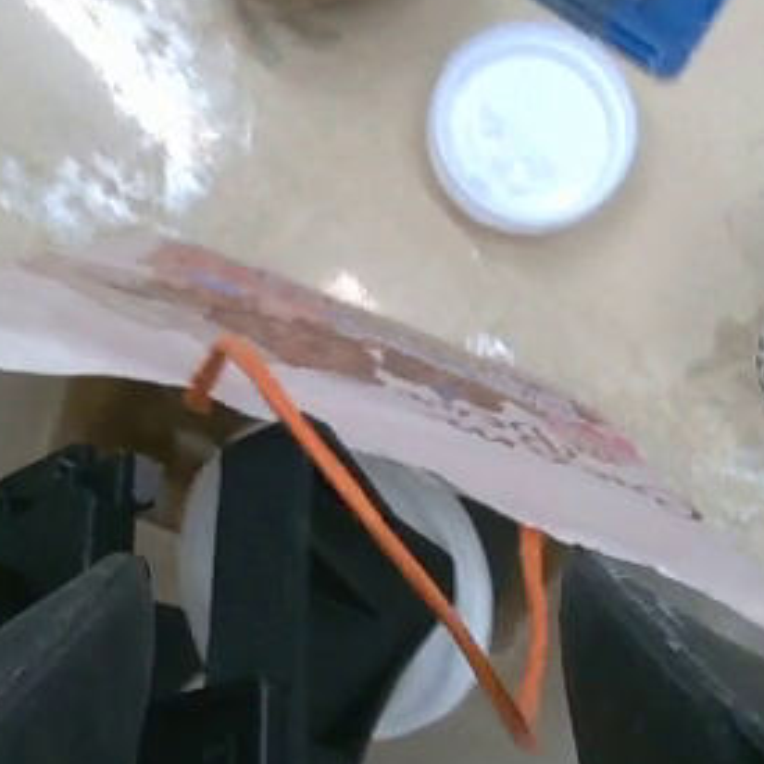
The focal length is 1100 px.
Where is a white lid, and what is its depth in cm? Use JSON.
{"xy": [532, 115], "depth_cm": 49.0}
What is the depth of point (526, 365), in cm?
50.7
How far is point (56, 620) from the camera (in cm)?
11.3
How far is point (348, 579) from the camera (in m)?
0.234
